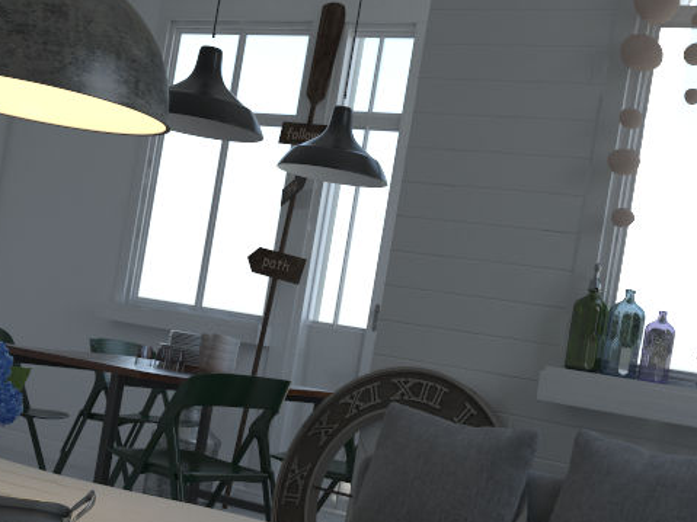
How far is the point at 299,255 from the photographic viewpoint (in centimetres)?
866

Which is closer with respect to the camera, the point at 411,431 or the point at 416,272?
the point at 411,431

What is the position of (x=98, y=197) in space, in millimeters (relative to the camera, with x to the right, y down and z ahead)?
(-1852, -468, 9784)

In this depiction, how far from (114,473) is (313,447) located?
9.52ft

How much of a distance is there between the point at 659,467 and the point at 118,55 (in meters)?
2.38

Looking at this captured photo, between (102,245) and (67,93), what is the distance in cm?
660

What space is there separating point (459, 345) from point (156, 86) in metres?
2.64

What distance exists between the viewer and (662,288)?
4.84 m

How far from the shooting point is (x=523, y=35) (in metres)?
5.27

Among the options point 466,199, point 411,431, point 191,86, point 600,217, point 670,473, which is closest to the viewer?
point 670,473

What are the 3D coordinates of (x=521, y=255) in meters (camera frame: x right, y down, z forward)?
(0.69, -0.02, 5.12)

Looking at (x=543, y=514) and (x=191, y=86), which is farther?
(x=191, y=86)

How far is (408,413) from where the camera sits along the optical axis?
471 cm

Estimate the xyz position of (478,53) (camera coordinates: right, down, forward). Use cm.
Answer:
(54, -86, 537)

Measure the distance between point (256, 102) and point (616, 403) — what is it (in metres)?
5.06

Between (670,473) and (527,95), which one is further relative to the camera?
(527,95)

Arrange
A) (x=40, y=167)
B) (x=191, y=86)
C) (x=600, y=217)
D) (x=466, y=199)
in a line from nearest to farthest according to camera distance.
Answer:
(x=600, y=217), (x=466, y=199), (x=191, y=86), (x=40, y=167)

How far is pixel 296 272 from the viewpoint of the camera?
8438 millimetres

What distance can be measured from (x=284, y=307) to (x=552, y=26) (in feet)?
12.7

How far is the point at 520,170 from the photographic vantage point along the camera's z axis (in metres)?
5.18

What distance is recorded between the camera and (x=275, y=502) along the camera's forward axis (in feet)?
17.8

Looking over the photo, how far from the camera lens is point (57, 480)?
3.34 meters

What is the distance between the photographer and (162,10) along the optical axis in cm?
968
